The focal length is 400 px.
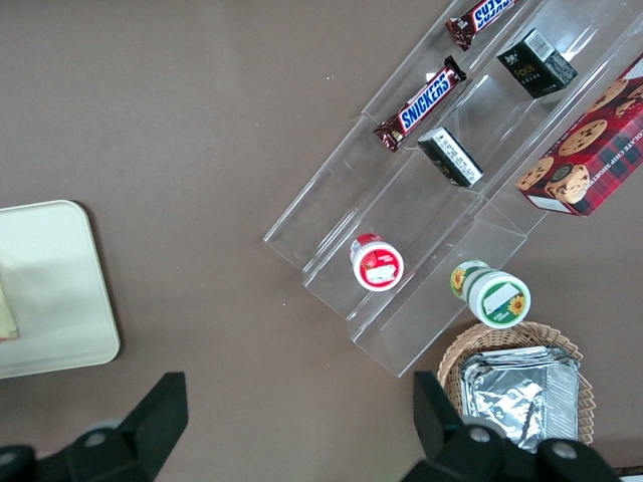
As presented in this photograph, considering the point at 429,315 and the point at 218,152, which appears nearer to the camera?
the point at 429,315

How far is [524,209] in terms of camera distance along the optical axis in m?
0.502

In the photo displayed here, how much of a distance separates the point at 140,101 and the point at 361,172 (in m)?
0.331

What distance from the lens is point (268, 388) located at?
653mm

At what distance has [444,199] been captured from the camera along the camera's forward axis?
604 mm

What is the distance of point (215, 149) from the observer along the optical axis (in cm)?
58.4

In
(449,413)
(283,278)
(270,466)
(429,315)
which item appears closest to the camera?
(449,413)

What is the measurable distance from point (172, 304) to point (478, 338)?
486 millimetres

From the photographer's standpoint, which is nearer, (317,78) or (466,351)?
(317,78)

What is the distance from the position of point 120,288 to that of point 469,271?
1.680ft

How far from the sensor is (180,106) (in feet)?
1.875

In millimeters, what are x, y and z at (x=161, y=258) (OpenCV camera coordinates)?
(-255, 31, 612)

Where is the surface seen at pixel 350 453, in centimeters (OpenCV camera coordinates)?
(3.8, 36.6, 67.9)

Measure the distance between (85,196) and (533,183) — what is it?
1.954 feet

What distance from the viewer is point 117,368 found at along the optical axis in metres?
0.643

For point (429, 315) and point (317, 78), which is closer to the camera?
point (429, 315)

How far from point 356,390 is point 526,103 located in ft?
1.679

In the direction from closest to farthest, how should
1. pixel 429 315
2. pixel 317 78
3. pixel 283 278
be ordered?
pixel 429 315
pixel 317 78
pixel 283 278

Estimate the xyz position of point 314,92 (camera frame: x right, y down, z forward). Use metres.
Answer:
(-0.018, -0.209, 0.574)

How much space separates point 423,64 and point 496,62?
0.097m

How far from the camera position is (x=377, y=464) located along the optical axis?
687 mm

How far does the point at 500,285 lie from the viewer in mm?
373

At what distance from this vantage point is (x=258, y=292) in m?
0.624
